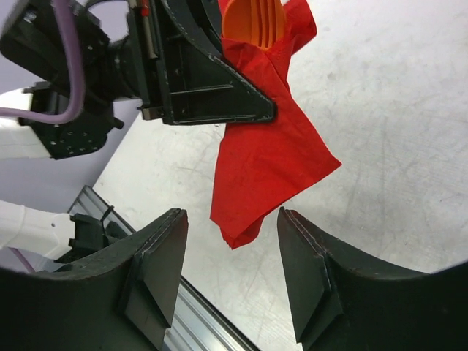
does the gripper's pointing line pass within 2cm of the red paper at column 270, row 161
1. Yes
2. No
2
Estimate the camera's range to the red paper at column 270, row 161.
1. 12.2cm
2. 19.7cm
2
Hey, is the hand aimed at the orange spoon at column 256, row 22 to within about 4cm?
1. No
2. Yes
1
Along the approach axis only, how far from the fingertips to the orange spoon at column 256, row 22?
1. 10.5cm
2. 5.8cm
1
